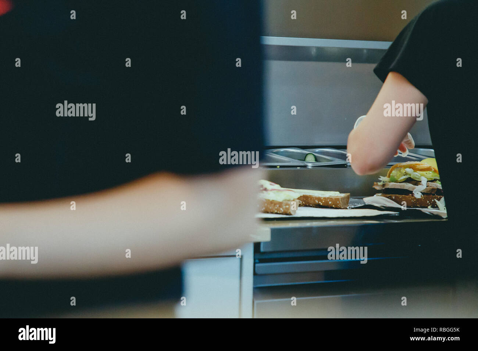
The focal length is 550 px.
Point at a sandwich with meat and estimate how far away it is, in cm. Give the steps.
Pixel: (413, 184)
Edge pixels: (374, 183), (441, 186)
Span in the image = √((441 - 374)² + (186 - 183)²) = 67 px
Physical span ≈ 16.7 cm
Depth = focal length × physical span / span in the image = 550 × 16.7 / 67 = 137.1 cm
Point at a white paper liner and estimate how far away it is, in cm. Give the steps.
Pixel: (327, 213)
Edge pixels: (256, 215), (397, 212)
Span in the image = √((397 - 256)² + (215 - 212)²) = 141 px
Physical span ≈ 32.3 cm
Depth = focal length × physical span / span in the image = 550 × 32.3 / 141 = 126.0 cm
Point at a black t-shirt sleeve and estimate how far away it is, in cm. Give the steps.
Pixel: (417, 52)
Edge pixels: (407, 79), (434, 6)
Span in the image = √((434 - 407)² + (79 - 6)²) = 78 px
Physical span ≈ 14.9 cm
Depth = focal length × physical span / span in the image = 550 × 14.9 / 78 = 105.1 cm
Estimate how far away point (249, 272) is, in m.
1.175
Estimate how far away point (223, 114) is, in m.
1.210
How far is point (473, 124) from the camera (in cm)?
107.2
